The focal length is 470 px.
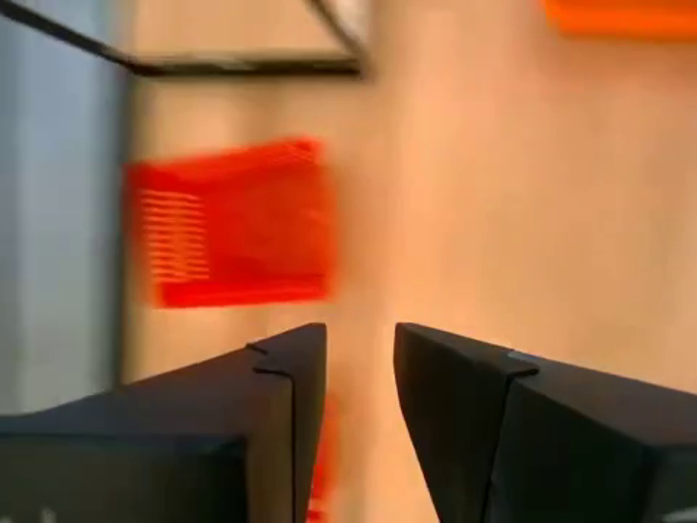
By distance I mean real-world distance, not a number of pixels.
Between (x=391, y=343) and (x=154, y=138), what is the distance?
28.9cm

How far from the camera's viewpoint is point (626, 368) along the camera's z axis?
349 mm

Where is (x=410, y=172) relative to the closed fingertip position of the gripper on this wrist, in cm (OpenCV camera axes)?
(4.6, -9.1, 26.9)

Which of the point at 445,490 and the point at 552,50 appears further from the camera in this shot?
the point at 552,50

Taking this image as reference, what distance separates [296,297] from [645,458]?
0.338 m

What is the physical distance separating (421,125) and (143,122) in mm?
262

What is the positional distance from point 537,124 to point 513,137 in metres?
0.019

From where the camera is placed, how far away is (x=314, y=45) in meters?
0.357

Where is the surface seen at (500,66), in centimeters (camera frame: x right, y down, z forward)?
(11.3, -14.6, 35.9)

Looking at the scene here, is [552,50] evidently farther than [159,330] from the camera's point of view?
No

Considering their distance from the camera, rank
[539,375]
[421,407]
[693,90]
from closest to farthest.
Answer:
[539,375] → [421,407] → [693,90]

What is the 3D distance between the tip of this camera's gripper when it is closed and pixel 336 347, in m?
0.298

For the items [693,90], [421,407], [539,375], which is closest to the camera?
[539,375]

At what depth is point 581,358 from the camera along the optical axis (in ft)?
1.170

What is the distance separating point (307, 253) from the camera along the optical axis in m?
0.400

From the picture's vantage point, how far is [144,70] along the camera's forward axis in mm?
416

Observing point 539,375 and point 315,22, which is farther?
point 315,22

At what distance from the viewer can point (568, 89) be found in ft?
1.142

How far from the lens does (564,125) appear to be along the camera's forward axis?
350 millimetres

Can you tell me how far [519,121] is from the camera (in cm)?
35.7

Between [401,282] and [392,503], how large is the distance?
0.189 meters

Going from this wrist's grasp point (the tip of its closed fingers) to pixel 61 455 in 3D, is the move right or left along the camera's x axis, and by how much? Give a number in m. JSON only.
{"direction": "left", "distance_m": 0.024}

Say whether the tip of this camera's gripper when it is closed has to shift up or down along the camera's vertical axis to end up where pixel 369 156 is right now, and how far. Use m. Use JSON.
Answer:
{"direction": "up", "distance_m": 0.106}

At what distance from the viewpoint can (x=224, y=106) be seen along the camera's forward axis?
0.415 metres

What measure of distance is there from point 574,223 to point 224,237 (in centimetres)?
28.3

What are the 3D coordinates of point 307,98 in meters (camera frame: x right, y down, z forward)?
(-0.036, -0.138, 0.396)

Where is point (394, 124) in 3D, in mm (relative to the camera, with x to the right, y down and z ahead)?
(36, -110, 380)
